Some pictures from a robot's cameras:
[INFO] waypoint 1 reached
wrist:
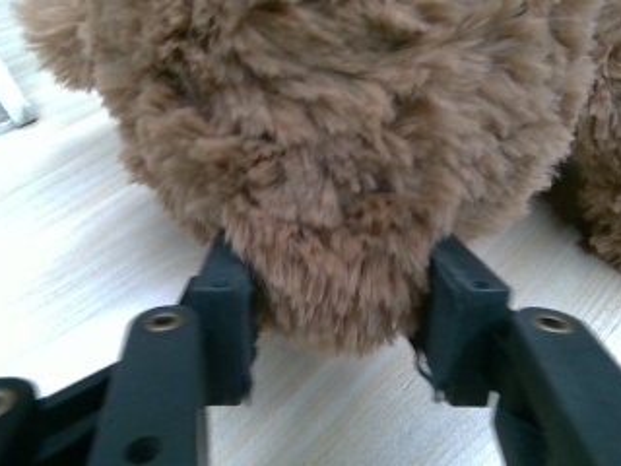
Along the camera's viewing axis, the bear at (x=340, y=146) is 8.5 cm out.
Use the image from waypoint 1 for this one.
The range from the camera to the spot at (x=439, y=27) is 8.2 cm.
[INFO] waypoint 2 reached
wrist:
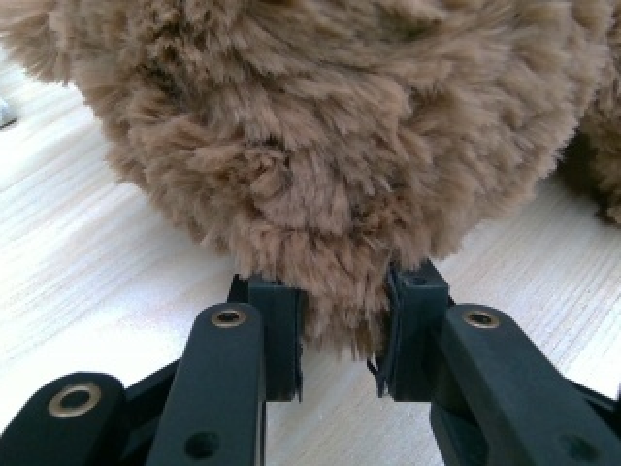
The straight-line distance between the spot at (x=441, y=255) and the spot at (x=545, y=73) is 3.9 cm.
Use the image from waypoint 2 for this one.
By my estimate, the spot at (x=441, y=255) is 8.9 cm from the camera.
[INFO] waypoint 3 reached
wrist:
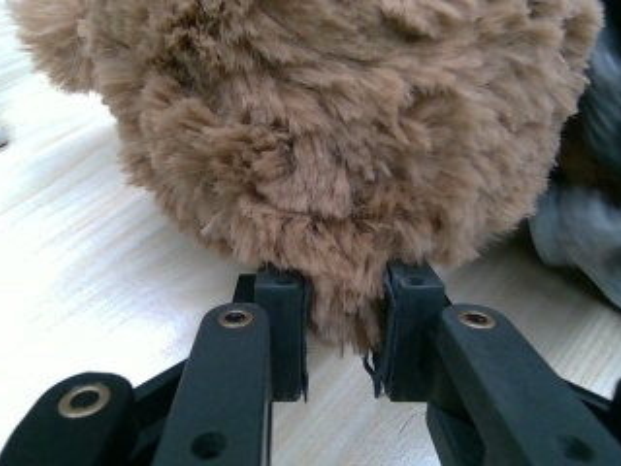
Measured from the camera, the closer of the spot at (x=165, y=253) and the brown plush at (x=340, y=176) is the brown plush at (x=340, y=176).
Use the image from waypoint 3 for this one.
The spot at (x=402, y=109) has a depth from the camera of 7.8 cm.
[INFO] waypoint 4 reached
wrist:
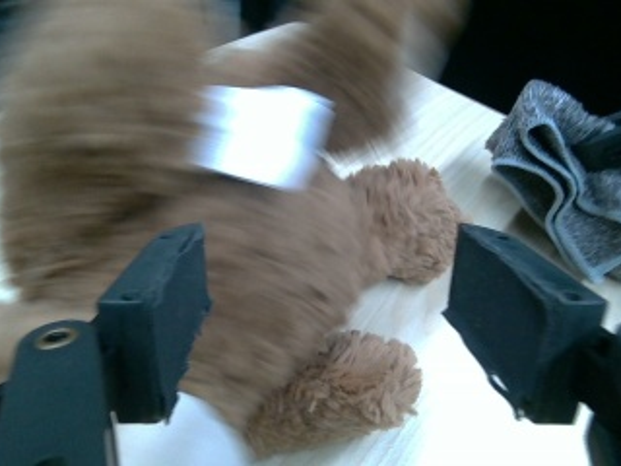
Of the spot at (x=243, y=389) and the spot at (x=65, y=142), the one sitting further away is the spot at (x=243, y=389).
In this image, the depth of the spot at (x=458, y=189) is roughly 35.8 cm.
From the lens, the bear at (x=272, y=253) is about 16.9 cm away.
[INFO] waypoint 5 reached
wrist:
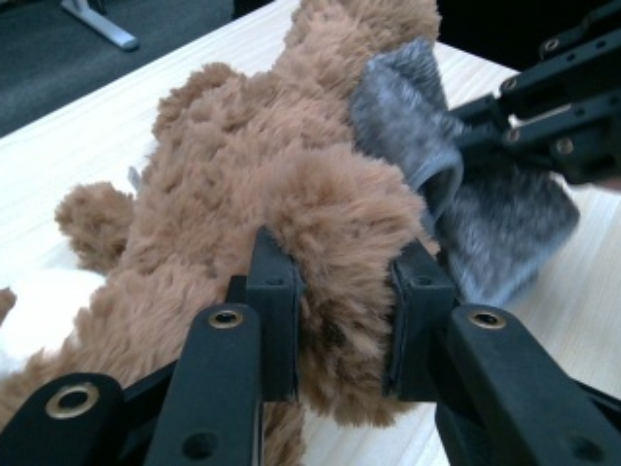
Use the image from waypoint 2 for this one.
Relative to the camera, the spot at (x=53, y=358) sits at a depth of 13.1 cm.
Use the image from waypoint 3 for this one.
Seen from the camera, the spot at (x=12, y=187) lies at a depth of 17.9 cm.
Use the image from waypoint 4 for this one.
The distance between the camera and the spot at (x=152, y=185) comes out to 15.2 cm.
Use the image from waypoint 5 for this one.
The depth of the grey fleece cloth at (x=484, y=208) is 20.0 cm.
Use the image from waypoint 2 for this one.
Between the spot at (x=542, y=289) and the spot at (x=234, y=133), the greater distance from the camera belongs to the spot at (x=542, y=289).
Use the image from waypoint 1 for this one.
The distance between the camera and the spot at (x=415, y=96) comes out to 8.4 cm.
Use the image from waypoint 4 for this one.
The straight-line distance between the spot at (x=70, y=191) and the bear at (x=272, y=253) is 7.8 cm.
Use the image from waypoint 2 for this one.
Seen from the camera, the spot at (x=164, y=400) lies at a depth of 6.7 cm.
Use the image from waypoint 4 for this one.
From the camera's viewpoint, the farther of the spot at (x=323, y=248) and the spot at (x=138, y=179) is the spot at (x=323, y=248).
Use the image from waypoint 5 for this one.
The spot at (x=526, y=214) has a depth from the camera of 20.0 cm.
